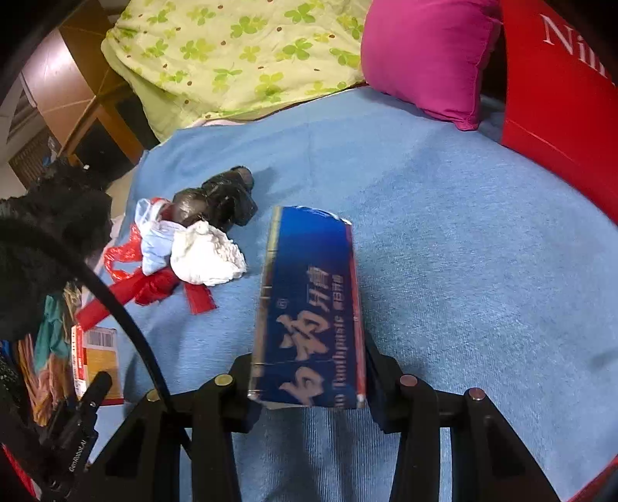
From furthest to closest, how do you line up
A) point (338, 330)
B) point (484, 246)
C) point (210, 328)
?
point (210, 328) → point (484, 246) → point (338, 330)

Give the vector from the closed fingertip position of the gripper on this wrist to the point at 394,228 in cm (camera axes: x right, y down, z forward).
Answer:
(6.2, -7.1, 4.5)

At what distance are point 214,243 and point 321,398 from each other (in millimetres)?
167

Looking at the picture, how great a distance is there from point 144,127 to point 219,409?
115.8 cm

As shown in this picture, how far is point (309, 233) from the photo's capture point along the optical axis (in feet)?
0.35

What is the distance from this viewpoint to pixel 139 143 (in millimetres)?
666

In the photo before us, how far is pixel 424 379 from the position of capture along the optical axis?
0.373ft

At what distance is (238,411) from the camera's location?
6.7 centimetres

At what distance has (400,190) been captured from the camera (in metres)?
0.19

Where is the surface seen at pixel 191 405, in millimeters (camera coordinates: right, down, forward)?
(-43, 47, 67)

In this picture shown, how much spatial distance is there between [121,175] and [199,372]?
106.4 cm

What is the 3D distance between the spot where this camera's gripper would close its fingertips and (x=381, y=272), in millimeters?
66

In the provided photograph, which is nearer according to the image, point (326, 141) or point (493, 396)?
point (493, 396)

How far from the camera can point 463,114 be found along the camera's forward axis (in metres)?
0.22

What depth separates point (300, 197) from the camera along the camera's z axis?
0.23 metres

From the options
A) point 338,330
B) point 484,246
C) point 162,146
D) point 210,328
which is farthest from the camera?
point 162,146

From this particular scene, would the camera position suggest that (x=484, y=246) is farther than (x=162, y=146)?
No

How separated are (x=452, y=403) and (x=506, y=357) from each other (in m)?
0.07

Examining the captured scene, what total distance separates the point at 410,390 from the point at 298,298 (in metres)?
0.05

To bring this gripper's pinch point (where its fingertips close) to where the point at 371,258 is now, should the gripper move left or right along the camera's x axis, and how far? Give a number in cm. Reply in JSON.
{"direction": "right", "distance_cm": 4.1}

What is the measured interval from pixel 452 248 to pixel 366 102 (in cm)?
39.0

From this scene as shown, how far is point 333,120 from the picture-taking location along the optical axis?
0.34 meters

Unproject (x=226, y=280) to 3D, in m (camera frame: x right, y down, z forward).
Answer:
(-0.075, 0.007, 0.198)

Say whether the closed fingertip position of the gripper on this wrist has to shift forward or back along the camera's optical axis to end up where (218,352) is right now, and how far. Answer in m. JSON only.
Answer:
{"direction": "forward", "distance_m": 0.041}

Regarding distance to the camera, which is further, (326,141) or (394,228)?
(326,141)

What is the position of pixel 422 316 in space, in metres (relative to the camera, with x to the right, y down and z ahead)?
(0.067, 0.027, 0.133)

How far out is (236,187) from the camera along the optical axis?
0.24 meters
